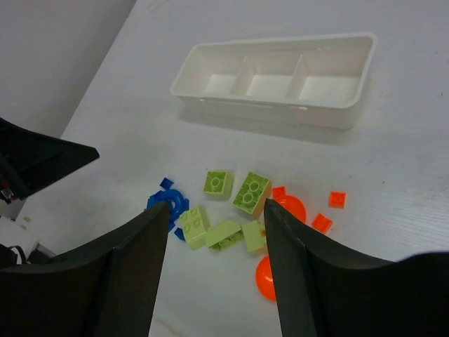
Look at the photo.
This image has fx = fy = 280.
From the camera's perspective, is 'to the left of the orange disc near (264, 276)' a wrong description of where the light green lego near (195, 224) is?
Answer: no
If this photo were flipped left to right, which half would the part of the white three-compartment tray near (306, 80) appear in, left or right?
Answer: left
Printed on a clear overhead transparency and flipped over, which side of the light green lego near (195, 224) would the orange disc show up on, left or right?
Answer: left
